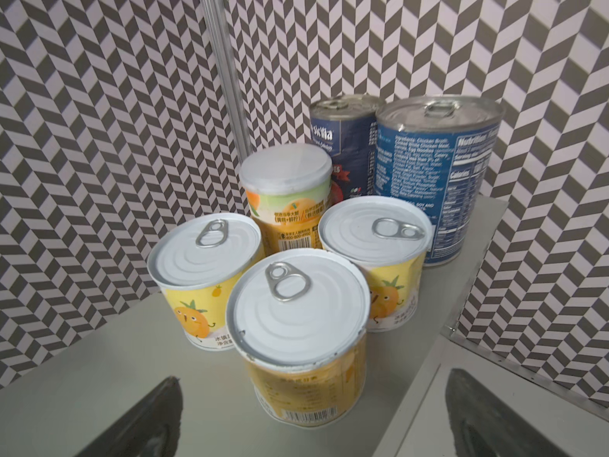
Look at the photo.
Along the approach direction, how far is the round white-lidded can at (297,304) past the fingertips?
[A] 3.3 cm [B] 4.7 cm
[B]
